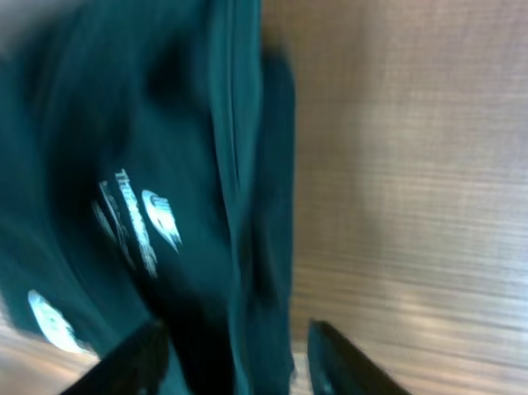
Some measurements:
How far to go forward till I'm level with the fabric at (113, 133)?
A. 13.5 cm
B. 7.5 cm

B. 7.5 cm

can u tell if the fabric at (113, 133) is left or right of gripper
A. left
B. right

A. left

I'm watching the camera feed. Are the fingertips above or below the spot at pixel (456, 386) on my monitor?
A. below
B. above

B. above

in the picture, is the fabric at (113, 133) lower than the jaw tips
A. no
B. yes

A. no

